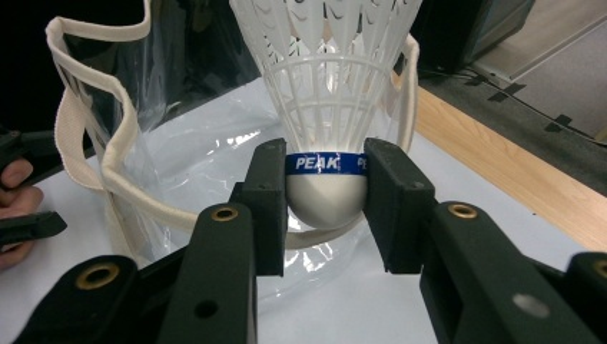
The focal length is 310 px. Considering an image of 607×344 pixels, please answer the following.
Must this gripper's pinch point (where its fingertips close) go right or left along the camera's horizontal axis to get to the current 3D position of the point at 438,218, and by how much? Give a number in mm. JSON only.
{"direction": "right", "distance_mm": 22}

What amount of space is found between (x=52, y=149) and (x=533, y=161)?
21.84 inches

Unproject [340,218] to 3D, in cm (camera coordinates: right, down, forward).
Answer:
(1.2, 1.5, 9.7)

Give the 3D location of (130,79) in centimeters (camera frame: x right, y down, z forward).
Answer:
(-15.8, -8.5, 28.4)

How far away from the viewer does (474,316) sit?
0.05m

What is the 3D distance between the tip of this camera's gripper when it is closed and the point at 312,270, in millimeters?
218

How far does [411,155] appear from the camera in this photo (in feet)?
1.29

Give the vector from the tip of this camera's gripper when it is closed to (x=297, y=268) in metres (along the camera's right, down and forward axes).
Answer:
(-0.015, 0.091, 0.199)

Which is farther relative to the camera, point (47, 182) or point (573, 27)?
point (573, 27)

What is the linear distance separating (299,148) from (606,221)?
42.3 cm

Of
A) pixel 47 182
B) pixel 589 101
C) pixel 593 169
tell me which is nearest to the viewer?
pixel 47 182

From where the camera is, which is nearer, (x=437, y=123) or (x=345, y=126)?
(x=345, y=126)

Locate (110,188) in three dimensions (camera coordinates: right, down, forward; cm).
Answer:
(-7.8, 0.7, 12.5)

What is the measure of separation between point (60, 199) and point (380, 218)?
0.44m

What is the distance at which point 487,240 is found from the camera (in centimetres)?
6.4

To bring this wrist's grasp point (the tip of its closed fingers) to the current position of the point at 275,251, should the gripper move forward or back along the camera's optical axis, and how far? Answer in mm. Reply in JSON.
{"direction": "back", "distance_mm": 31}

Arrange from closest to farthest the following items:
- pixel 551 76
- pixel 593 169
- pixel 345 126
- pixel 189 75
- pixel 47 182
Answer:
pixel 345 126 → pixel 189 75 → pixel 47 182 → pixel 593 169 → pixel 551 76

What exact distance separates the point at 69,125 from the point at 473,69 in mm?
1745

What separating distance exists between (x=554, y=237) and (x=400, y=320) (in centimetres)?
18.9

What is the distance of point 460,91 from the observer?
146.2 cm

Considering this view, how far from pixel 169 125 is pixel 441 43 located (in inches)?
53.87

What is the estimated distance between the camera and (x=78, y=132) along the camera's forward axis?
22.5 cm

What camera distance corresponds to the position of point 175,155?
408mm

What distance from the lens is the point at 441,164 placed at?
38.1 cm

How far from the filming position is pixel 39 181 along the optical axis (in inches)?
15.92

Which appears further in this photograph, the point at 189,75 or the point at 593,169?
the point at 593,169

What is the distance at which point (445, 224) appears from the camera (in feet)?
0.23
